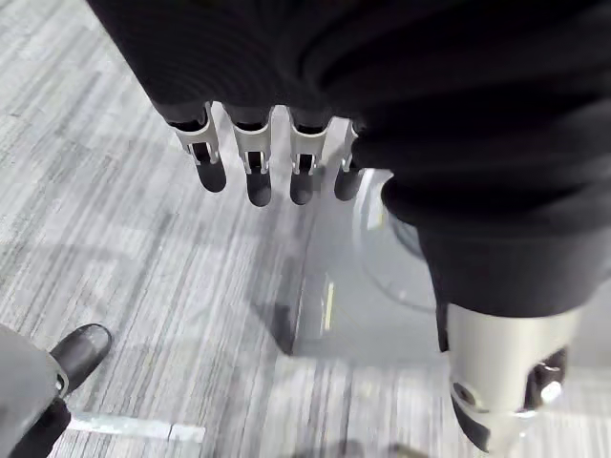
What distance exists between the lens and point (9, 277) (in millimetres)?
471

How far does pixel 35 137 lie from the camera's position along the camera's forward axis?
547 millimetres

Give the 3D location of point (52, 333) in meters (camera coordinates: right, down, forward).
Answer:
(-0.428, 0.157, 0.473)

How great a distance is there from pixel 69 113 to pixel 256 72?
73.8 centimetres

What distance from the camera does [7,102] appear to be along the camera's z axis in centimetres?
54.4

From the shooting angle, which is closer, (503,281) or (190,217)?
(503,281)

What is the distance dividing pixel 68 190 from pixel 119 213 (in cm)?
9.6

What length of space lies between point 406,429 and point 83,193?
2.818 feet

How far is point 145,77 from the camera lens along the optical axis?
7.3 centimetres

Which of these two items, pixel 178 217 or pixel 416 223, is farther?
pixel 178 217

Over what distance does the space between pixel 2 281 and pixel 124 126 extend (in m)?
0.36

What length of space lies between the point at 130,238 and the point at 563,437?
4.372ft

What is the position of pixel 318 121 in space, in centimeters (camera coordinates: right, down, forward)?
(0.2, -4.6, 11.4)

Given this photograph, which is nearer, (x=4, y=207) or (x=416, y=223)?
(x=416, y=223)

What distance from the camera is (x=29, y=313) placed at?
46.8 centimetres

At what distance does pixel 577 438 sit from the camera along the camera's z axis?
35.74 inches

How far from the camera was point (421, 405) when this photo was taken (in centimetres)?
71.9

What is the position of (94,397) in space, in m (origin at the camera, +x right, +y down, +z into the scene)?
(-0.357, 0.260, 0.470)

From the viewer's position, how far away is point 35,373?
0.647ft

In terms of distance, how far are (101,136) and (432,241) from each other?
0.73 meters

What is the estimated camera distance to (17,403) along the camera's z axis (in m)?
0.18
